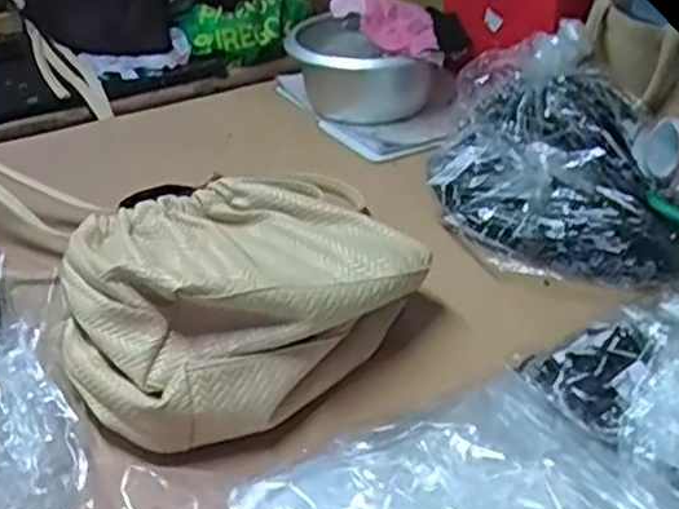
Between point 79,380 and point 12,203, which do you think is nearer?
point 79,380

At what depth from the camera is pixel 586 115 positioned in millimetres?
763

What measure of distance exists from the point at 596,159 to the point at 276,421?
0.397 m

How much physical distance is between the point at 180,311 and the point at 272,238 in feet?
0.574

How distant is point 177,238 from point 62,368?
0.559 ft

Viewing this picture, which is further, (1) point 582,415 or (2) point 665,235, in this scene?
(2) point 665,235

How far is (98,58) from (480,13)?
73.3 centimetres

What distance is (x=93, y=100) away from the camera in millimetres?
1332

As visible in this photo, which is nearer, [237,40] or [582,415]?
[582,415]

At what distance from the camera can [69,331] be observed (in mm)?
602

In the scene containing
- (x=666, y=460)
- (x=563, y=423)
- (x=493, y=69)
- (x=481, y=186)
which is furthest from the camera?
(x=493, y=69)

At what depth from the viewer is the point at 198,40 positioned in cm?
139.6

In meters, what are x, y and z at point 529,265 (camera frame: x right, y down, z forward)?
(0.178, 0.011, 0.746)

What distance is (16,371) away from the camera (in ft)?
1.746

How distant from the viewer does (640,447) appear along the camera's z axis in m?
0.528

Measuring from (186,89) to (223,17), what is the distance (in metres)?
0.153

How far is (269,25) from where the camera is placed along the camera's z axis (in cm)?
143.7

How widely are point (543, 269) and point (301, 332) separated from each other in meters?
0.277

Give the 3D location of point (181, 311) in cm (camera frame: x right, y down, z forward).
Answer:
(-11.4, 4.2, 55.9)

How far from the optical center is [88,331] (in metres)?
0.573

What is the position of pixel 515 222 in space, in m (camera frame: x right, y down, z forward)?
(0.169, -0.030, 0.767)

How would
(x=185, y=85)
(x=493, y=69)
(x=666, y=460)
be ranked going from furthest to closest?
(x=185, y=85)
(x=493, y=69)
(x=666, y=460)

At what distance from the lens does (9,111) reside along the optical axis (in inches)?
49.55
